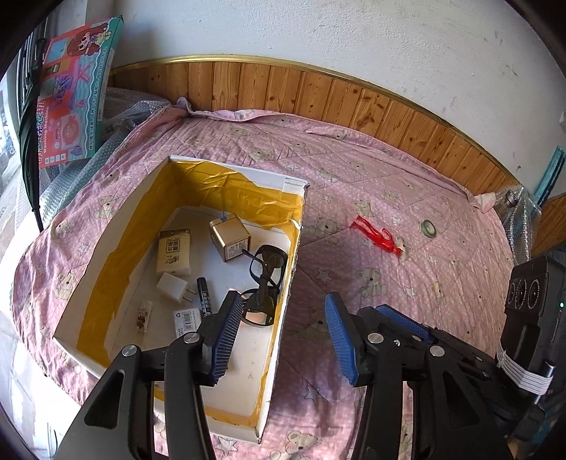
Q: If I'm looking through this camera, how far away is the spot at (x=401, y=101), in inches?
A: 19.3 inches from the camera.
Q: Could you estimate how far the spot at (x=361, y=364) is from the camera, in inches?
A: Depth: 2.6 inches.
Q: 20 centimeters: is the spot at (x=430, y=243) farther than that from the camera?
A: Yes
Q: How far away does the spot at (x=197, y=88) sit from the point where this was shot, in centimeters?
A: The depth is 55.1 centimeters.
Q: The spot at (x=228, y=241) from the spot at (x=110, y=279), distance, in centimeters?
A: Roughly 17.8 centimeters in a straight line.
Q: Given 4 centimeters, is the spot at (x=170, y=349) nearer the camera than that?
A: No
